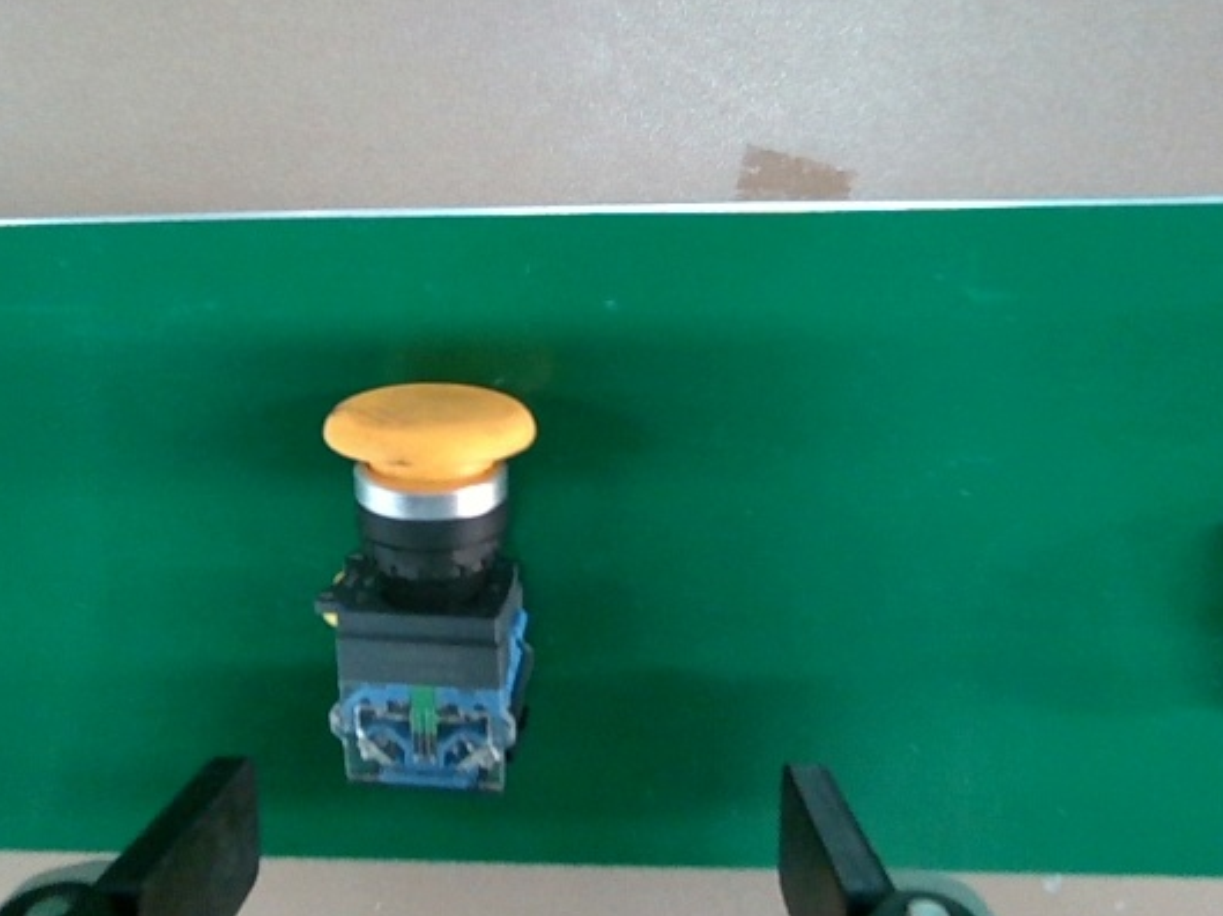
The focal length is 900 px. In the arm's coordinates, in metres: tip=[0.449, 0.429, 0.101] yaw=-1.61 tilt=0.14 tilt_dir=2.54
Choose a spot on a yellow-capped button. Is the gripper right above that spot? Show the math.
Yellow-capped button: pixel (424, 436)
Where the gripper would land: (547, 695)
Gap right in the picture ≈ -0.018 m
Gap up in the picture ≈ 0.063 m
Picture right, in the arm's axes = (cos(yaw), sin(yaw)) = (cos(-1.61), sin(-1.61)) = (-0.039, -0.999)
Picture up, in the arm's axes = (-sin(yaw), cos(yaw)) = (0.999, -0.039)
Move = gap right × picture right + gap up × picture up = -0.018 × (-0.039, -0.999) + 0.063 × (0.999, -0.039) = (0.064, 0.016) m
Goal = tip + move = (0.449, 0.429) + (0.064, 0.016) = (0.513, 0.445) m
Distance to move = √(0.064² + 0.016²) = 0.066 m
Lined up (within 0.02 m)? 0.066 ≥ 0.02, so no
